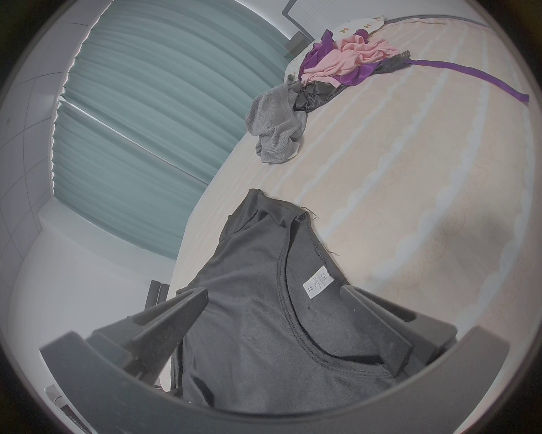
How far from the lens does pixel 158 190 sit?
1.458 meters

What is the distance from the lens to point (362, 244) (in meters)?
0.124

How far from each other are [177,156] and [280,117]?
4.811 feet

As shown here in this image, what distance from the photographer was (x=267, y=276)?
0.195 meters

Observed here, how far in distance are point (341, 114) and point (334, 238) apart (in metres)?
0.249

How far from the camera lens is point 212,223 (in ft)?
1.801

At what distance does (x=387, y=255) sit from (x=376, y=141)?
0.476 ft

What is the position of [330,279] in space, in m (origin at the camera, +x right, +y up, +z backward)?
(0.059, -0.061, -0.131)

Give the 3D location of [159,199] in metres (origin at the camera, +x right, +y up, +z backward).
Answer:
(-1.376, 0.215, -1.533)

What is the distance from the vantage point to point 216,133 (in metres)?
1.267

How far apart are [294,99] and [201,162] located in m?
1.368

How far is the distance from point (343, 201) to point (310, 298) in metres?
0.114

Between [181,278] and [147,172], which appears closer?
[181,278]

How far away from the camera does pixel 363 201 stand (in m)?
0.141

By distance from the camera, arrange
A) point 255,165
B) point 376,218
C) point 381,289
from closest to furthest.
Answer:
point 381,289, point 376,218, point 255,165

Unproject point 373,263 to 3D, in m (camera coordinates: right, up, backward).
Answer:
(0.090, -0.041, -0.109)

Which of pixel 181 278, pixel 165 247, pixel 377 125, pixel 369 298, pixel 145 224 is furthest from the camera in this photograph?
pixel 165 247

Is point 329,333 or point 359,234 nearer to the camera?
point 329,333

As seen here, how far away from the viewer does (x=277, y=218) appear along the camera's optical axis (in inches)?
8.65

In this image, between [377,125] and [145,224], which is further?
[145,224]

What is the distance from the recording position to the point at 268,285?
0.185 m

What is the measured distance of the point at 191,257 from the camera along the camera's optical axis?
1.940 feet

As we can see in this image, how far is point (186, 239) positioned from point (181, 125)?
1091 millimetres
